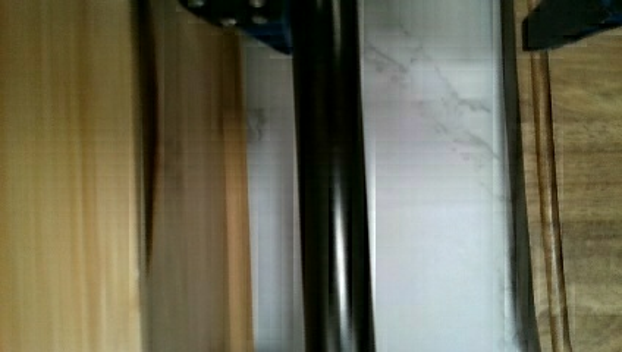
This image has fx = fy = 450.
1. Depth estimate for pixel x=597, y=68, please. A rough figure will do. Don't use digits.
Twenty-one centimetres
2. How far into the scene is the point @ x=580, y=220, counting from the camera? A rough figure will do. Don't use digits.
Twenty centimetres
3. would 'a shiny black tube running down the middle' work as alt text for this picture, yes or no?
yes
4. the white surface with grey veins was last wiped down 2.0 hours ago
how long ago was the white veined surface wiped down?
it was wiped down 2.0 hours ago.
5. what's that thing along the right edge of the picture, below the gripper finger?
a brown wooden board with a groove
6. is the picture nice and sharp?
no, it's quite blurry and smeared.
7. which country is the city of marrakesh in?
morocco
